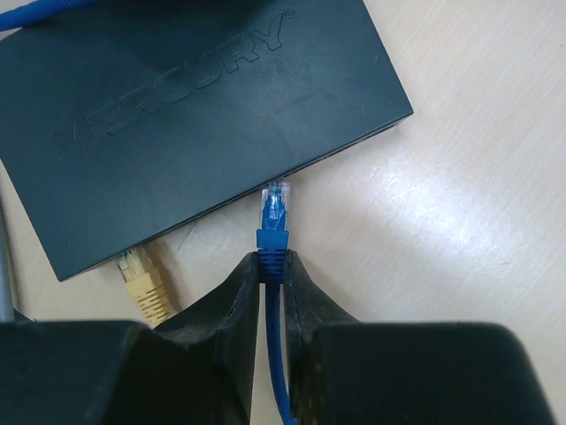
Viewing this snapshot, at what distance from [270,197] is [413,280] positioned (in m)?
0.074

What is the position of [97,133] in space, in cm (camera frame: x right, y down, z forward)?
(-7.4, -3.2, 13.8)

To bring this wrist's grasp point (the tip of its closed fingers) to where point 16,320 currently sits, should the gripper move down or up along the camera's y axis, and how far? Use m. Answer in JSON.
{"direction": "down", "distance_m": 0.032}

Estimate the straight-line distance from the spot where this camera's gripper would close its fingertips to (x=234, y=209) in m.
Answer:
0.030

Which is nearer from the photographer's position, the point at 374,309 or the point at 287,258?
the point at 287,258

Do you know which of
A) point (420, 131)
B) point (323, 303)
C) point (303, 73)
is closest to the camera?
point (323, 303)

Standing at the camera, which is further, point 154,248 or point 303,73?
point 154,248

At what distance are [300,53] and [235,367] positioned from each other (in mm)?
108

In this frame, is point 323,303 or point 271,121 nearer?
point 323,303

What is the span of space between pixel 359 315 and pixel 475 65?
0.387ft

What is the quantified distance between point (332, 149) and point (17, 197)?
0.157m

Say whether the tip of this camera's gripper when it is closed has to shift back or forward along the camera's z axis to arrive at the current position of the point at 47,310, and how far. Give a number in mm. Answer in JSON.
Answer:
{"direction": "forward", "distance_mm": 26}

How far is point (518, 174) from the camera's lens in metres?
0.146

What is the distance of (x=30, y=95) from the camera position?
139mm

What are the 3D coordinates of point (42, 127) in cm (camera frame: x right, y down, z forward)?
(-9.8, -3.5, 14.0)

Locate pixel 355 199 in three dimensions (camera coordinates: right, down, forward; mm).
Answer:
(31, -7, 154)

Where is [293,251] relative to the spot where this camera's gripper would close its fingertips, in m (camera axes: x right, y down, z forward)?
(0.009, -0.003, 0.009)

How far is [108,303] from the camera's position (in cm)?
17.1

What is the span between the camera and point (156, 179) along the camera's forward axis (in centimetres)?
13.7

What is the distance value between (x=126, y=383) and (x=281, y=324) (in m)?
0.126

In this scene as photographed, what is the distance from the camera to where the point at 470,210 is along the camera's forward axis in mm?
149

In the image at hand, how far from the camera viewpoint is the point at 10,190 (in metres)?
0.172

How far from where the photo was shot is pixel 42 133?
0.140 metres

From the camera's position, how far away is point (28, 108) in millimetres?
140

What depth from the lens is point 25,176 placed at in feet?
0.465

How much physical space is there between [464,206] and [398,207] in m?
0.028

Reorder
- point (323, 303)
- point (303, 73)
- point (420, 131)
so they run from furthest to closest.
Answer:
point (420, 131) > point (303, 73) > point (323, 303)
